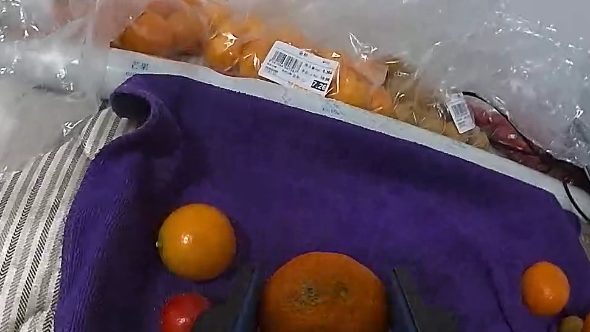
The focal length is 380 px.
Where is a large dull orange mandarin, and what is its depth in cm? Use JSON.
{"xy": [324, 324], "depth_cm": 9.8}
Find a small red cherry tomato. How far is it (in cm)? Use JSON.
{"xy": [178, 313], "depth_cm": 12.6}
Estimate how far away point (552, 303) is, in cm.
21.2
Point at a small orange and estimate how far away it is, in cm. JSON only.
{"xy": [195, 239], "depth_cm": 14.5}
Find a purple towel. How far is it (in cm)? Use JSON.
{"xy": [300, 181], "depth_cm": 22.8}
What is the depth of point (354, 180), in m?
0.245
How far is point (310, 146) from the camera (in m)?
0.232
